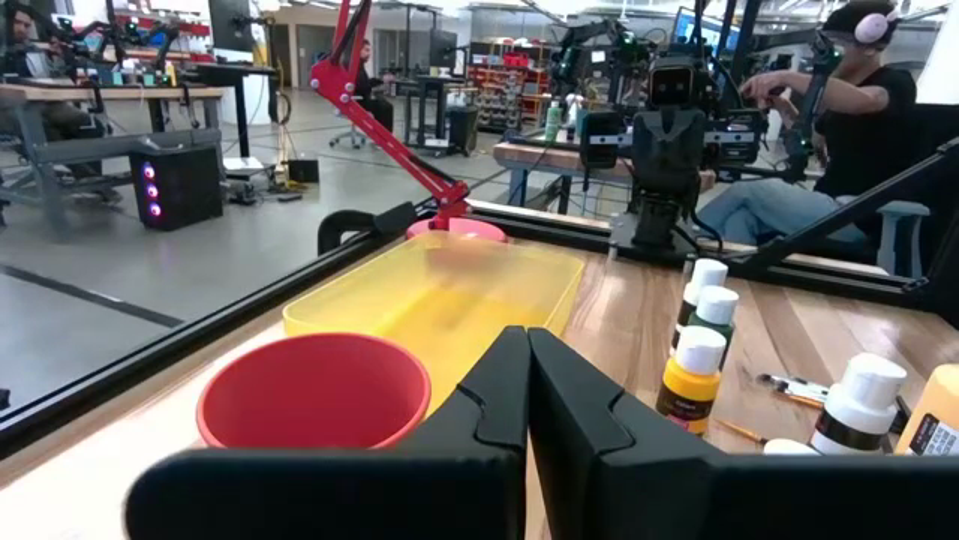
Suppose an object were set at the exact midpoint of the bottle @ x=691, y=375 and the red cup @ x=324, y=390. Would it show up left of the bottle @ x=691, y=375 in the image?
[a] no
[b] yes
b
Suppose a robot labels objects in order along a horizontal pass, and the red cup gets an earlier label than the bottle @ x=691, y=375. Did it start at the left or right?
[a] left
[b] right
a
